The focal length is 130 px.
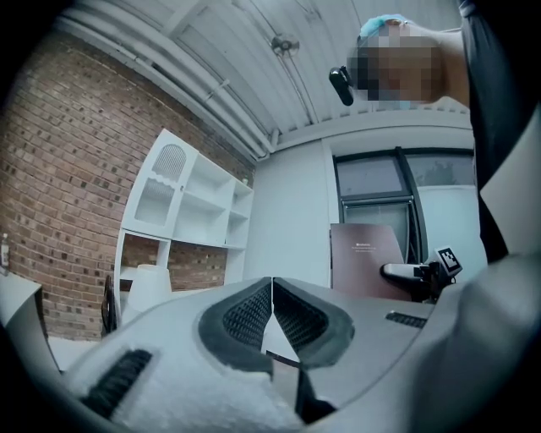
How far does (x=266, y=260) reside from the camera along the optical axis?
1403 millimetres

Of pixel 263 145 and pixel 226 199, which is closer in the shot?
pixel 226 199

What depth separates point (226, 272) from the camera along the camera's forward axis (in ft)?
4.154

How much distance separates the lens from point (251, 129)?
121.7 centimetres

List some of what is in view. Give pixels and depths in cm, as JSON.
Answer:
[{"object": "book", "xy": [364, 257], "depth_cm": 21.8}]

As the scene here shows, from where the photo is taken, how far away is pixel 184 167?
0.715 m

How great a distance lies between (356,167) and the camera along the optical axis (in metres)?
1.555

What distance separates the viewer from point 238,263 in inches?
47.85

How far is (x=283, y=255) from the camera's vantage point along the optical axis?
4.347ft

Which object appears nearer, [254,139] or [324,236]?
[324,236]

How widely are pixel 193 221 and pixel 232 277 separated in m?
0.687

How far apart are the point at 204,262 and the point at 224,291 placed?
128.6cm

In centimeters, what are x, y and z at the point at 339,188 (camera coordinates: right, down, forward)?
(88.9, -37.0, 154.1)

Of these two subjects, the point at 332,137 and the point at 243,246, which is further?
the point at 332,137

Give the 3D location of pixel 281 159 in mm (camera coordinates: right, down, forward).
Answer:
(135, -812, 1727)

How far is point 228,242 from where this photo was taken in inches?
50.72

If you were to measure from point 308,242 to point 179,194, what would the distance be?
1160 millimetres

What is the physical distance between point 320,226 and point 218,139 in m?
1.502
